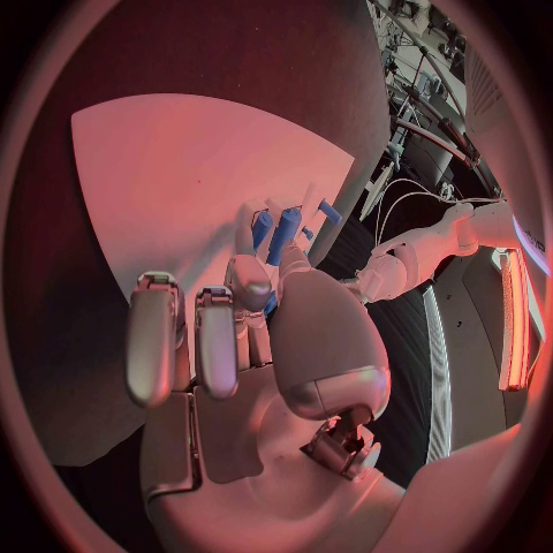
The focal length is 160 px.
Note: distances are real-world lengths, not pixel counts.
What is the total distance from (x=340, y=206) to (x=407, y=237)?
204 mm

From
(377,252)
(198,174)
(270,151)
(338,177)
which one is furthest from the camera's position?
(377,252)

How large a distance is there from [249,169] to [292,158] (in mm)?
56

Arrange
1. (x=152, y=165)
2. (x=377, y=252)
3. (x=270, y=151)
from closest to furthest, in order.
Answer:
(x=152, y=165) → (x=270, y=151) → (x=377, y=252)

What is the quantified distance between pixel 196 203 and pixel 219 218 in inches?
1.05

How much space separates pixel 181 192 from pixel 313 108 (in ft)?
0.46

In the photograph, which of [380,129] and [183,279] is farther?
[380,129]

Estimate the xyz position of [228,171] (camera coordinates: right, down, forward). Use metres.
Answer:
(-0.032, -0.062, 0.101)

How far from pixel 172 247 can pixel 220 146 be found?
6.6cm

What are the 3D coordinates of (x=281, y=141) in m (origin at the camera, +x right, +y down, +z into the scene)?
(0.008, -0.097, 0.119)

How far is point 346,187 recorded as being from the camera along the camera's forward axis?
13.76 inches

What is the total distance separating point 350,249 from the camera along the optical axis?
1.72 metres

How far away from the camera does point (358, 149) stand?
264 mm

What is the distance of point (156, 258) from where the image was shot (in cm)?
9.1

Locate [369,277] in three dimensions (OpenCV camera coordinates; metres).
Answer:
(0.226, 0.002, 0.319)

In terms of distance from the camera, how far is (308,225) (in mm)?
276

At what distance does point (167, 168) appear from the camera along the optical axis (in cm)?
6.7

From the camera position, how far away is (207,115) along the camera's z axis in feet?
0.22

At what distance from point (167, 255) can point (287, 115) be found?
0.13m

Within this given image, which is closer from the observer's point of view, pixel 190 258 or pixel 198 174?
pixel 198 174

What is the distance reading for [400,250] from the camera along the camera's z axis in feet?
0.99

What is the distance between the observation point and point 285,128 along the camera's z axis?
112 millimetres

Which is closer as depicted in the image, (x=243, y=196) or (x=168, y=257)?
(x=168, y=257)
